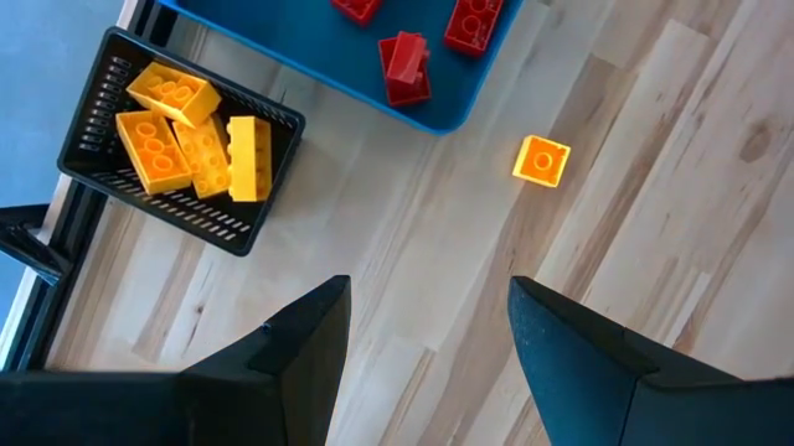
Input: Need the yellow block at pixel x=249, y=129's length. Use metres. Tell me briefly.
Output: Approximately 0.064 m.
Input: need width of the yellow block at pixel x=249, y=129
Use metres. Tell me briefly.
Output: 0.030 m
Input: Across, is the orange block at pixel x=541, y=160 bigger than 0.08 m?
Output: no
